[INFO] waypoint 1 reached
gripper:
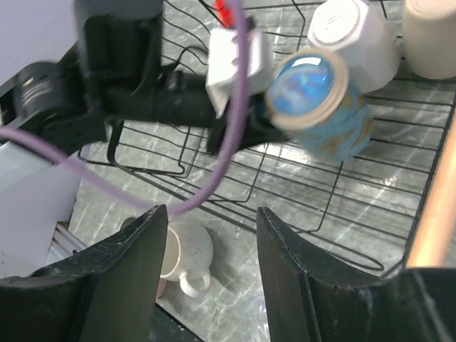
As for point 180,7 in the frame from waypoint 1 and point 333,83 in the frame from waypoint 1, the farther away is point 180,7 in the frame from waypoint 1.
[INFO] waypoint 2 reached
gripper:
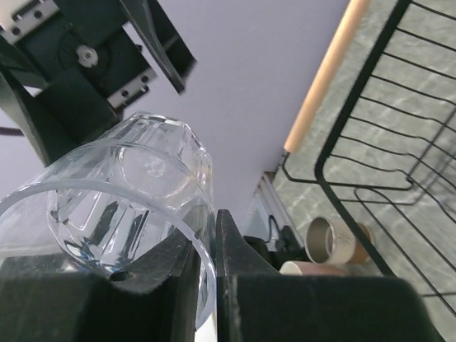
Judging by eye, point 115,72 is 26 cm from the camera.
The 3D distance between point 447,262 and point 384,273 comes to 16 cm.
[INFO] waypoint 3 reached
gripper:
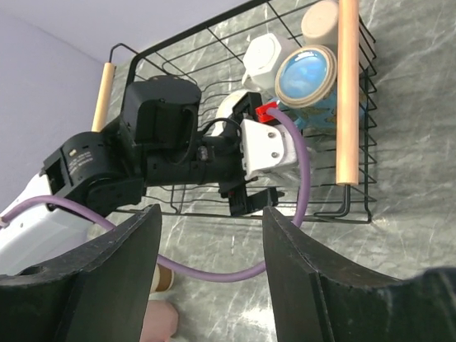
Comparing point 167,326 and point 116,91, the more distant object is point 116,91.
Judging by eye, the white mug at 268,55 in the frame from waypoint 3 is 44 cm from the camera.
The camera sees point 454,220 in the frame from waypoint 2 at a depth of 40 cm.
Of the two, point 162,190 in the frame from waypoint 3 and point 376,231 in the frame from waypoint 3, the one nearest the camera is point 376,231 in the frame from waypoint 3.
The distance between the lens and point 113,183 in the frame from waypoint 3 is 30 cm.
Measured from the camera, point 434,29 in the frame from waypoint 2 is 47 cm away.
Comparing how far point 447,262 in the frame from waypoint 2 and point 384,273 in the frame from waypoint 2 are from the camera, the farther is point 447,262 in the frame from waypoint 2.
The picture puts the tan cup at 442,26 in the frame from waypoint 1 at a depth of 29 cm.
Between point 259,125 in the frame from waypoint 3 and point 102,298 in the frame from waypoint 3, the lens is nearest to point 102,298 in the frame from waypoint 3.
